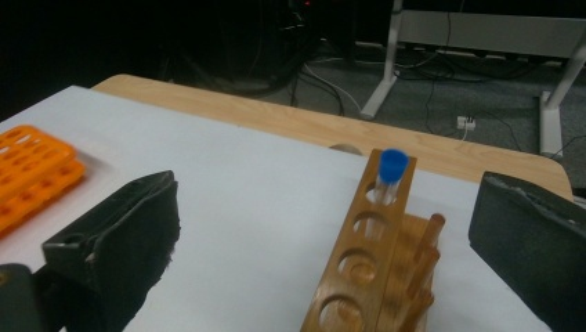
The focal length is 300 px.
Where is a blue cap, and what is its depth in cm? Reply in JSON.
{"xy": [393, 157], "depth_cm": 17.9}
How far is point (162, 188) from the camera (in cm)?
7.6
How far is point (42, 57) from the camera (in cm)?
104.6
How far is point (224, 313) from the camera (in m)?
0.243
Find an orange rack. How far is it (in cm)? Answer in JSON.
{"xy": [42, 169], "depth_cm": 32.8}
